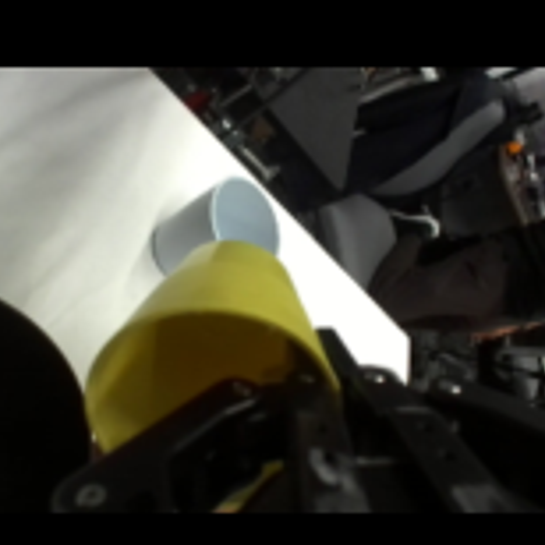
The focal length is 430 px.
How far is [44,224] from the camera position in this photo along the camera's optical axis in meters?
0.286

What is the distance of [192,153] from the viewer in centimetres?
41.8

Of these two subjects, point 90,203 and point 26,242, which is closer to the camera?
point 26,242

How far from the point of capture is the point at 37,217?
283 millimetres

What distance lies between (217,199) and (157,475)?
0.924 ft

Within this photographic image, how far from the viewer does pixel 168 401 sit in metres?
0.159

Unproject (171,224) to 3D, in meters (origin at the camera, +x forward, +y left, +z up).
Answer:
(0.350, 0.083, 0.039)

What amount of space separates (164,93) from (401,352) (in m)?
0.513

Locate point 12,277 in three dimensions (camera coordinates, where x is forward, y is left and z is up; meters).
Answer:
(0.261, 0.165, -0.003)

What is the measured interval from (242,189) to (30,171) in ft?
0.507

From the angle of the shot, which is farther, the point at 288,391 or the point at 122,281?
the point at 122,281

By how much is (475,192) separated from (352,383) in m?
2.228

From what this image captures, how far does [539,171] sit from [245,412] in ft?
8.613

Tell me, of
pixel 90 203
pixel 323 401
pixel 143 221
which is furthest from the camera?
pixel 143 221

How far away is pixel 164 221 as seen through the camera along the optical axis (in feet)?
1.205

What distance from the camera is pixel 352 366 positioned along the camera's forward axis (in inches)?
4.92

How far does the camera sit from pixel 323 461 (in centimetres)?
8.0

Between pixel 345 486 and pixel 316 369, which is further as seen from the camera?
pixel 316 369

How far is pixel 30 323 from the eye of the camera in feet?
0.686

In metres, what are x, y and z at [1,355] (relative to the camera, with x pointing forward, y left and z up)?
(0.218, 0.145, -0.045)

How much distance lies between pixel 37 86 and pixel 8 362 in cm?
20.4

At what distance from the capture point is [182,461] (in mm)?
90

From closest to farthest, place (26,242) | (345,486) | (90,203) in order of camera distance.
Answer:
1. (345,486)
2. (26,242)
3. (90,203)
